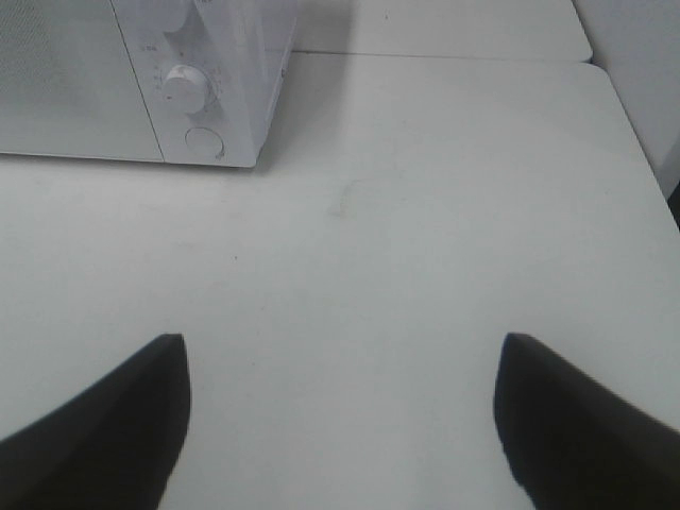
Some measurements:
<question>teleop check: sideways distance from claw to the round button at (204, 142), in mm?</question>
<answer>The lateral move that lines the hand up with the round button at (204, 142) is 121 millimeters to the left.</answer>
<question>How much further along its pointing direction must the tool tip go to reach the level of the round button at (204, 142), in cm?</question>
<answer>The forward offset of the round button at (204, 142) from the gripper's fingertips along the gripper's pointing direction is 40.7 centimeters.</answer>
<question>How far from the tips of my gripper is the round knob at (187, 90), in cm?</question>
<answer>Measured at the fingertips, my distance to the round knob at (187, 90) is 37.9 centimeters.</answer>
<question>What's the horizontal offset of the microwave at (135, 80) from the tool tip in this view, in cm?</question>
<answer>Taken left-right from the claw, the microwave at (135, 80) is located 16.9 centimeters to the left.</answer>
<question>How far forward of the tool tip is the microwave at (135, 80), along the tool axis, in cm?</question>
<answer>Along where the gripper points, the separation between its tips and the microwave at (135, 80) is 38.1 centimeters.</answer>
